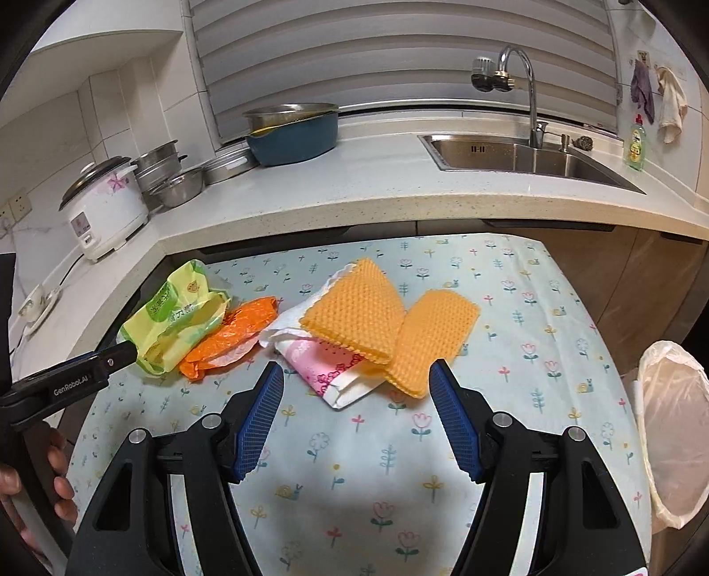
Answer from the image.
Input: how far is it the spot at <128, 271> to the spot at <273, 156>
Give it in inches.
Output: ~18 in
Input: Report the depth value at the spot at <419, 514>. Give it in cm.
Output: ~14 cm
